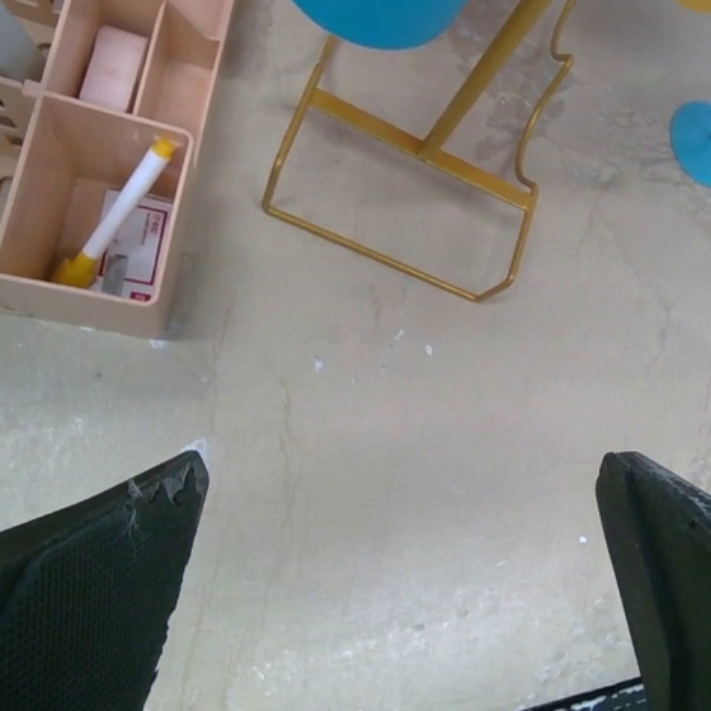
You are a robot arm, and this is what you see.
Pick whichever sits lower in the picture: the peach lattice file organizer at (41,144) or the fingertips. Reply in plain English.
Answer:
The fingertips are lower in the picture.
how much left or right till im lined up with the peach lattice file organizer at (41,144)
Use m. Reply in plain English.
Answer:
The left-right offset of the peach lattice file organizer at (41,144) with respect to the end effector is 0.172 m left.
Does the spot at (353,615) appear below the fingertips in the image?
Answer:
Yes.
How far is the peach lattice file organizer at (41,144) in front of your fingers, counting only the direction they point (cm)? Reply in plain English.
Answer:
Measured along the approach axis, the fingertips are short of the peach lattice file organizer at (41,144) by 17.8 cm.
